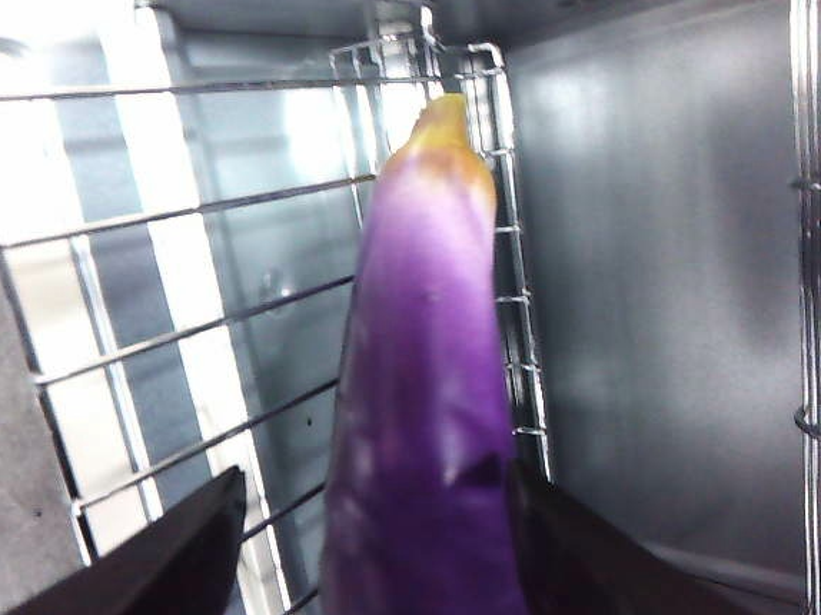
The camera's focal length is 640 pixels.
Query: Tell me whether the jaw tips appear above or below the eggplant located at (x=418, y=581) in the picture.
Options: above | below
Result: above
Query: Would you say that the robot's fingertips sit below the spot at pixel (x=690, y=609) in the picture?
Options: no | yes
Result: no
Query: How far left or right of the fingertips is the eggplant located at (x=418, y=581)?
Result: right by 0.7 cm
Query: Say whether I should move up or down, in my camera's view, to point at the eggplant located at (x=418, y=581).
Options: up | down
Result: down
